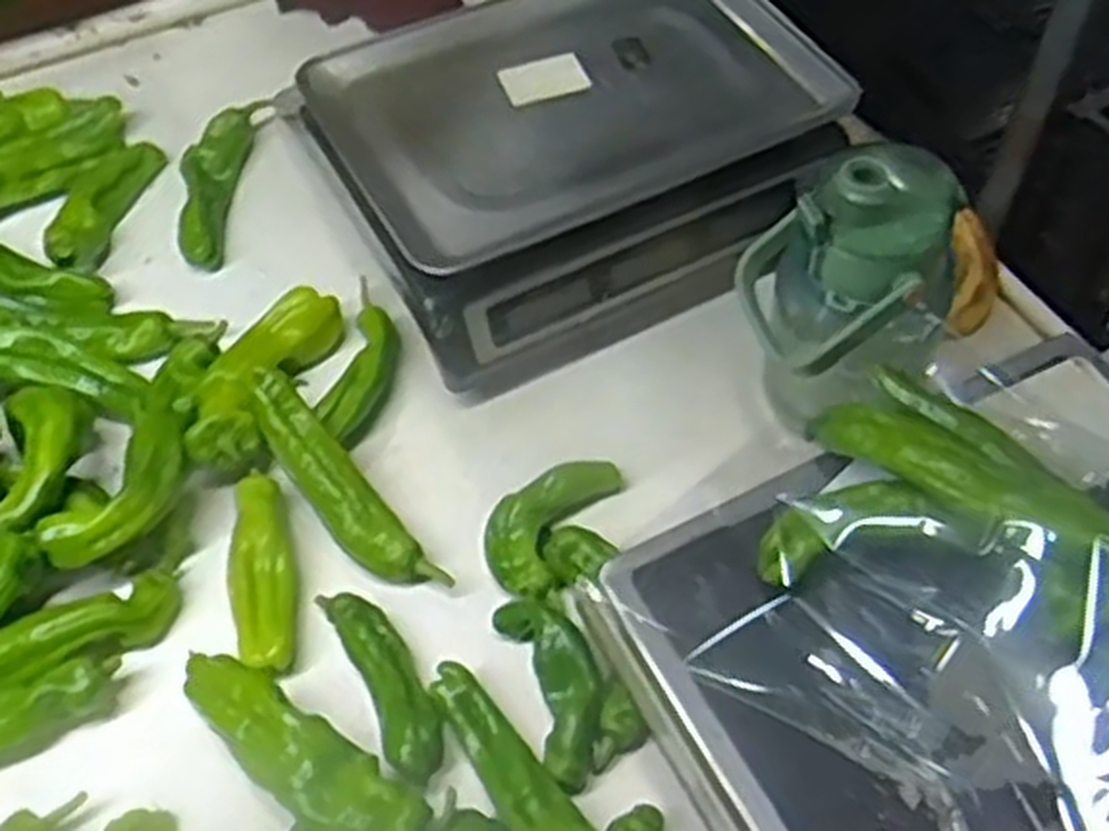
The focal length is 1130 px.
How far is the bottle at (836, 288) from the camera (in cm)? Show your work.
Endpoints: (851, 148), (849, 401)
Actual span ≈ 15.5 cm
Span in the image = √((851 - 849)² + (401 - 148)²) = 253 px
Distance from the camera = focal length × actual span / span in the image = 1130 × 15.5 / 253 = 69.2 cm
